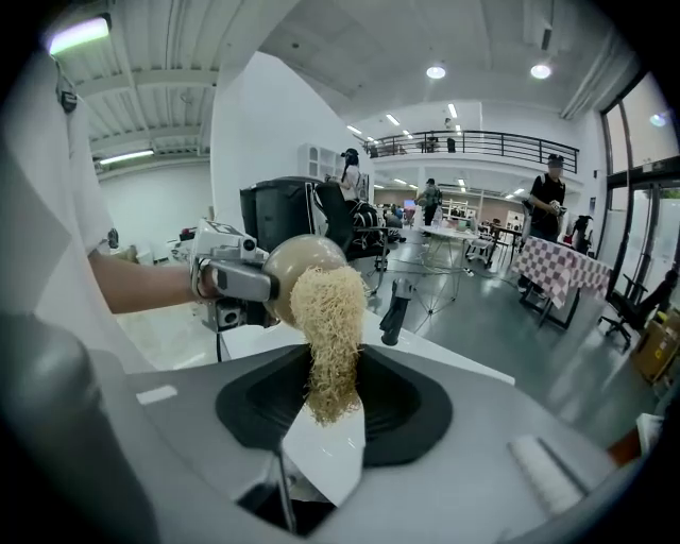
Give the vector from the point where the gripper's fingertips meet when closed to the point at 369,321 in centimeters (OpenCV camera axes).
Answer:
(11.7, 12.8, 40.0)

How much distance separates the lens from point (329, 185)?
113.7 centimetres

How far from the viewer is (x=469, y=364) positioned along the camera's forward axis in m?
0.302

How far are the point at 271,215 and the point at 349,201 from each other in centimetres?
74.8

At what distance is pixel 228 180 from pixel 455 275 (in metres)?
3.000

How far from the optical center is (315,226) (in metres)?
1.624

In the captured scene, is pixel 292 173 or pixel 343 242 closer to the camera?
pixel 343 242

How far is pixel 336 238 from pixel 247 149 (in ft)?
6.635

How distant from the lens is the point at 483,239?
268.0 cm

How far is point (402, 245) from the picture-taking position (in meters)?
3.494

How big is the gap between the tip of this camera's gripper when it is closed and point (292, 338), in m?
0.376

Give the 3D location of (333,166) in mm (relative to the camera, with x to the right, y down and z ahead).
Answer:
(-49, -2073, 3041)

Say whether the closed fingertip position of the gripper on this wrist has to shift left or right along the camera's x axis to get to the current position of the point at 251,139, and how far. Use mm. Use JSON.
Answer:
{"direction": "left", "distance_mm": 1264}

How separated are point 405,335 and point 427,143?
7.227 m

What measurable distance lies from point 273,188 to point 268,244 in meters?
0.538

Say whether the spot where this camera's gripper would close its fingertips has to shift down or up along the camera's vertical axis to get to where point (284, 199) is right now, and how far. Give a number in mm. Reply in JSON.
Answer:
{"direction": "up", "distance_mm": 644}

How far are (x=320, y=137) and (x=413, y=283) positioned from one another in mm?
3200

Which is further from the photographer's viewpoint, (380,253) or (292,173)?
(292,173)

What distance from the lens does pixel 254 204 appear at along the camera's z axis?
1595 mm

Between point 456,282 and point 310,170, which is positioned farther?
point 310,170

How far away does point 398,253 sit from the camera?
296.8cm

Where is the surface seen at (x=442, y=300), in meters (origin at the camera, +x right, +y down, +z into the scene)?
(1.111, 0.353, 1.482)

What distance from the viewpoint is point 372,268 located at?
2.220 metres

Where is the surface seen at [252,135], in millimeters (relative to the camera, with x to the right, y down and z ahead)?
(-1262, -1989, 1893)

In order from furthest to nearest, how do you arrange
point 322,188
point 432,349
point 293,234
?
point 293,234, point 322,188, point 432,349

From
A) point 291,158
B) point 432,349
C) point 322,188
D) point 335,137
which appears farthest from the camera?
point 335,137

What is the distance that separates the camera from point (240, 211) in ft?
4.798
